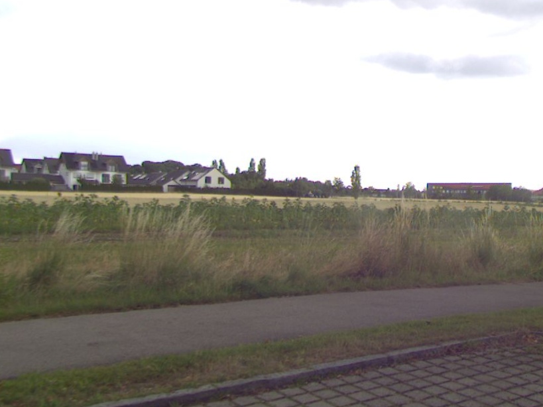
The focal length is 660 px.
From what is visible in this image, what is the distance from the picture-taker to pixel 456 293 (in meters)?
8.87

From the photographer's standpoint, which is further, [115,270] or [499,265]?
[499,265]

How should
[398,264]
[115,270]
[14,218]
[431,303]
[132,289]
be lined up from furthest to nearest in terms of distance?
[14,218], [398,264], [115,270], [132,289], [431,303]

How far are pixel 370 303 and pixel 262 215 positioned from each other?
70.7 feet

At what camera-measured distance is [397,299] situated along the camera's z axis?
8237 millimetres

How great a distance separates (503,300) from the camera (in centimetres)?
810

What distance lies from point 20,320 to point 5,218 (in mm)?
17288

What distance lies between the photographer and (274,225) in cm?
2431

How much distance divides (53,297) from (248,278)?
2407 millimetres

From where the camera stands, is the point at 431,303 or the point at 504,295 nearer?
the point at 431,303

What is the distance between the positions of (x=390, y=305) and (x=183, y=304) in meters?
2.44

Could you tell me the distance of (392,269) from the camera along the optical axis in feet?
33.9

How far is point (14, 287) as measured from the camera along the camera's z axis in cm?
820

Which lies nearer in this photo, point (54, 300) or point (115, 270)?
point (54, 300)

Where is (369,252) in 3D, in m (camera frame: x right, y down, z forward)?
(1.56, 0.76, 10.29)

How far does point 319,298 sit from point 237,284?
1.13 meters

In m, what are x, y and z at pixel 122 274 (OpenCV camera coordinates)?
(-1.88, 0.88, 8.82)

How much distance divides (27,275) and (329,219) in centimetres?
2355

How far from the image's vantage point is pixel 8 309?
7404 millimetres

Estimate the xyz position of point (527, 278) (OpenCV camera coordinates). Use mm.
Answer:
(4485, 1280, 11042)

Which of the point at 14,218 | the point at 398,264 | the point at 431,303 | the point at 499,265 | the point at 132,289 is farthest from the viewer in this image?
the point at 14,218

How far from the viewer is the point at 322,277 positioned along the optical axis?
974 centimetres

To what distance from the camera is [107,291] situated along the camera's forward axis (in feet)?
27.6
